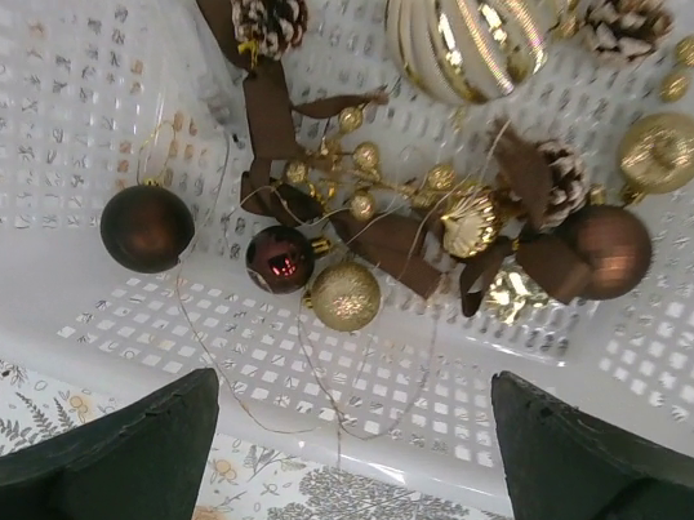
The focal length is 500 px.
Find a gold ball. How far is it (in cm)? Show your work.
Location: (347, 289)
Edge pixels: (310, 296), (379, 296)
Apparent size = 379 - 310 = 69 px
Actual size ≈ 3.7 cm
Depth = focal length × actual size / apparent size = 500 × 3.7 / 69 = 26.8 cm
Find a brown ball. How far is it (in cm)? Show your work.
Location: (605, 235)
Edge pixels: (591, 206), (626, 293)
Apparent size = √((626 - 591)² + (293 - 206)²) = 94 px
Actual size ≈ 4.6 cm
Depth = focal length × actual size / apparent size = 500 × 4.6 / 94 = 24.5 cm
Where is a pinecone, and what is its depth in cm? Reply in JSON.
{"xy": [624, 31], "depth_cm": 22.3}
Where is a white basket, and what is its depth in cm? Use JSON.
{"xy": [664, 361], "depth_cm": 26.4}
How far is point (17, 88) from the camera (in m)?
0.202
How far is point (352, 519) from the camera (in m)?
0.343
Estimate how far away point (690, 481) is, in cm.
6.7
